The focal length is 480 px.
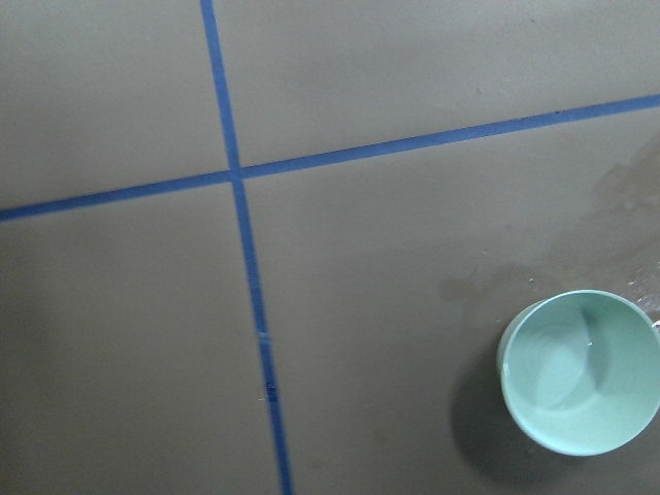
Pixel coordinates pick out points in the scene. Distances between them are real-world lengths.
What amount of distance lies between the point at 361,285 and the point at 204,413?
0.17 meters

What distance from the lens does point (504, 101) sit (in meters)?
0.40

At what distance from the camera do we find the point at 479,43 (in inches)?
15.54

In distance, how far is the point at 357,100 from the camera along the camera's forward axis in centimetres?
39.6

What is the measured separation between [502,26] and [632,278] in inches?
9.23

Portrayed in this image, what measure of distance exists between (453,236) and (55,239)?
330 mm

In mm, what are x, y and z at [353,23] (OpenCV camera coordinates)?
(19, -187, 395)

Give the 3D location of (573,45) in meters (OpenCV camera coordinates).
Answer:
(0.201, -0.169, 0.394)

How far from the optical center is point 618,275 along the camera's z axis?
395mm

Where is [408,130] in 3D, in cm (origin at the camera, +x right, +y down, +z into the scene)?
(6.5, -9.9, 39.6)

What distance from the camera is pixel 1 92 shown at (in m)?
0.40

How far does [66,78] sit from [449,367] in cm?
39.7

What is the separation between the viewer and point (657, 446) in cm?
39.6

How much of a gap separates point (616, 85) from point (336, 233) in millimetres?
261

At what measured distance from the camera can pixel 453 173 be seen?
1.299 feet

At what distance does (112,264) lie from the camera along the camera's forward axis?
1.304 ft

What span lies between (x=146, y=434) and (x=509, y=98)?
409mm

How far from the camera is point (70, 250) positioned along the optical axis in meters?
0.40
